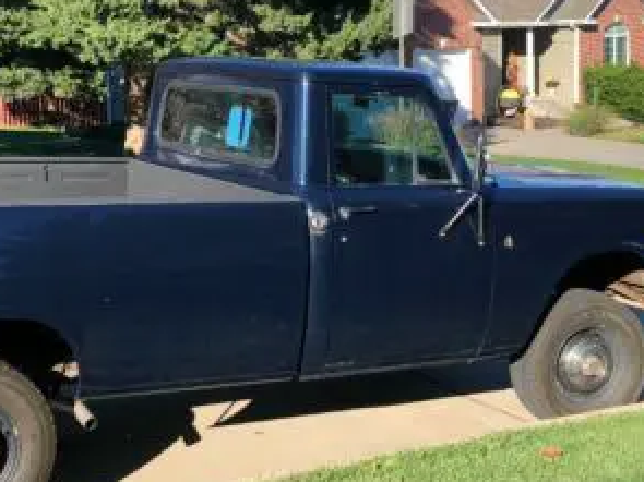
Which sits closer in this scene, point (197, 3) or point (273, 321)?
point (273, 321)

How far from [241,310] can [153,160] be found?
175cm

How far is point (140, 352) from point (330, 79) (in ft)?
5.19

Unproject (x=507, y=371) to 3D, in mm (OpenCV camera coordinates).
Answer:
(1212, 852, 7366)

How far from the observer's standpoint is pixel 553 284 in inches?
234

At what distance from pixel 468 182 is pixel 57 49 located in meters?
14.6

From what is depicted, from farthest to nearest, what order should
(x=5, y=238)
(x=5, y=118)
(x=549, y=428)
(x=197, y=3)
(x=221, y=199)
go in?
(x=5, y=118), (x=197, y=3), (x=549, y=428), (x=221, y=199), (x=5, y=238)

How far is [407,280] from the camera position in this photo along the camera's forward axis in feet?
17.2

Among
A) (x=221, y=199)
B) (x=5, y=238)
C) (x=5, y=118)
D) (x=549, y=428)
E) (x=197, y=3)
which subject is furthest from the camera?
(x=5, y=118)

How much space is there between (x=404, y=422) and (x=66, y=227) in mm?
2588

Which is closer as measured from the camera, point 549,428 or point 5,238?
point 5,238

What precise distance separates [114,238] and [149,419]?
6.19 feet

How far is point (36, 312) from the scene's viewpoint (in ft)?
13.9

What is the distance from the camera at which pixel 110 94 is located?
31042mm

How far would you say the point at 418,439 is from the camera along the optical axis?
5816 millimetres

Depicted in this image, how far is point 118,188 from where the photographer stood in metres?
6.30

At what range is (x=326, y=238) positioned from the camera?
492cm

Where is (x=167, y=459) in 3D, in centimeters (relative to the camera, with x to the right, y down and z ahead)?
(-75, 105, 535)

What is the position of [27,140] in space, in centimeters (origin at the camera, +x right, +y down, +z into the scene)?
(-739, -251, 2692)

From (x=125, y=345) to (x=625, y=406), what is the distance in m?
3.06

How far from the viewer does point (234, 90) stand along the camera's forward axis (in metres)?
5.60

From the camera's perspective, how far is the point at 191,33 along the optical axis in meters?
18.0

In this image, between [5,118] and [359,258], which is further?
[5,118]
